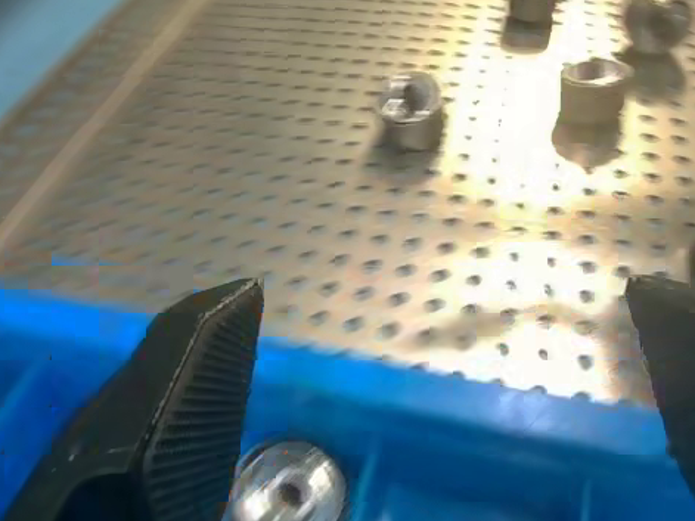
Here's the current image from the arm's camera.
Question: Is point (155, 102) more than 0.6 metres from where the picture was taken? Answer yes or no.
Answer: no

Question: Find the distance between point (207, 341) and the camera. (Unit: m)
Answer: Roughly 0.079 metres from the viewpoint.

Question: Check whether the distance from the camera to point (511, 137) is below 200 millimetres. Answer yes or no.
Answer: no

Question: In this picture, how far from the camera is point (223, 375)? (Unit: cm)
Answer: Roughly 8.5 centimetres from the viewpoint.

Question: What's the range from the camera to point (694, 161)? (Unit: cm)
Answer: 27.2 centimetres from the camera.

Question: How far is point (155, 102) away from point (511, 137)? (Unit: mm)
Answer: Best guess: 210 millimetres.

